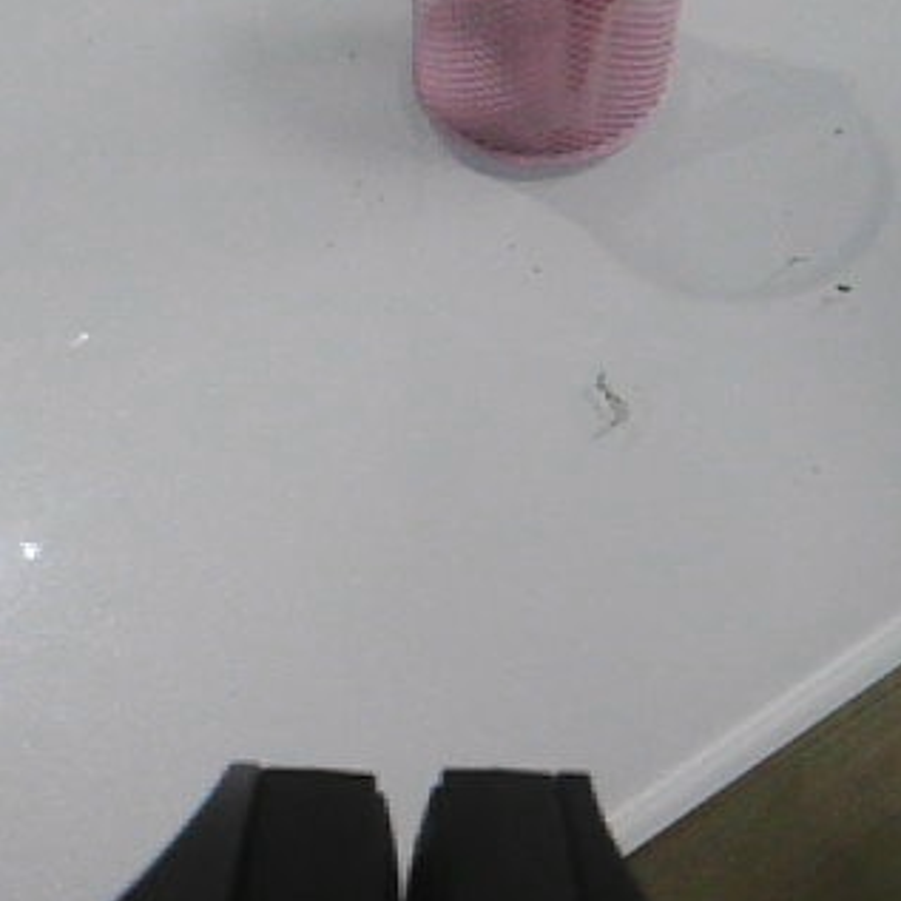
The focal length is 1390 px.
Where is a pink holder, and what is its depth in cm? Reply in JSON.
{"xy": [541, 27], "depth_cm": 37.6}
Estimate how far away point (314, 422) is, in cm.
39.0
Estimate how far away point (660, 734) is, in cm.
34.8
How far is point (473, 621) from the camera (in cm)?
36.3
